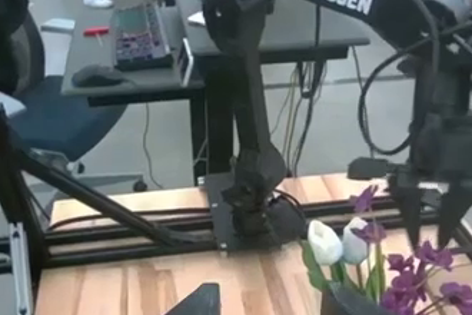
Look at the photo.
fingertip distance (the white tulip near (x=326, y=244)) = 34.7 cm.
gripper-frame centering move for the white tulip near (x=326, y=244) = 8.4 cm to the right, 12.2 cm down.
